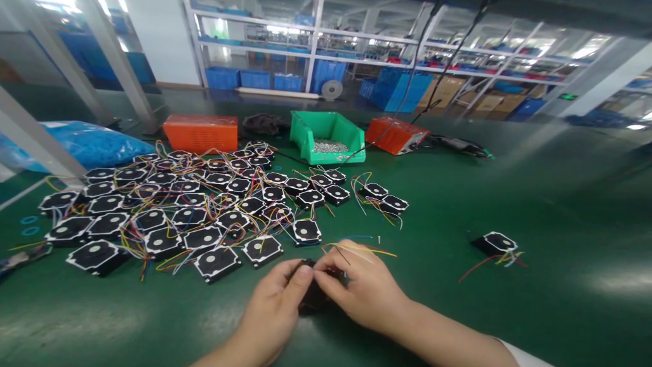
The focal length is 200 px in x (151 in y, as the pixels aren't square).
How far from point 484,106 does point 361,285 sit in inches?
289.06

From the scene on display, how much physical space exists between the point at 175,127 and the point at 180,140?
0.142ft

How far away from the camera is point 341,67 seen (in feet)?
13.394

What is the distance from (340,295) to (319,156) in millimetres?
382

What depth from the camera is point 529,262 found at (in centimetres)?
38.8

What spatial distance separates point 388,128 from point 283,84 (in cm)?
442.4

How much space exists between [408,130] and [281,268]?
62.0 centimetres

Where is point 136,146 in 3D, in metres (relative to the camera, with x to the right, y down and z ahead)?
(-0.445, -0.115, 0.423)

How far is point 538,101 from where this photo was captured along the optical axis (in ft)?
23.272

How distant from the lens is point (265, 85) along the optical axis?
4.086 meters

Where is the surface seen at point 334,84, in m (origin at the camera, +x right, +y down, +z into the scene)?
(0.133, -2.547, 3.989)

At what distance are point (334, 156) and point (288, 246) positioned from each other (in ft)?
1.032

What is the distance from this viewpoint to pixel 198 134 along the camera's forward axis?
0.461 meters

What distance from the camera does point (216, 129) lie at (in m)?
0.466

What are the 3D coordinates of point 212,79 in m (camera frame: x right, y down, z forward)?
(-2.366, -2.858, 3.956)

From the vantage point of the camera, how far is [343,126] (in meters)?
0.619

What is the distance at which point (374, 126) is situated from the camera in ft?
2.287

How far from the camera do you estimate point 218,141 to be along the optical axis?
48.9 cm
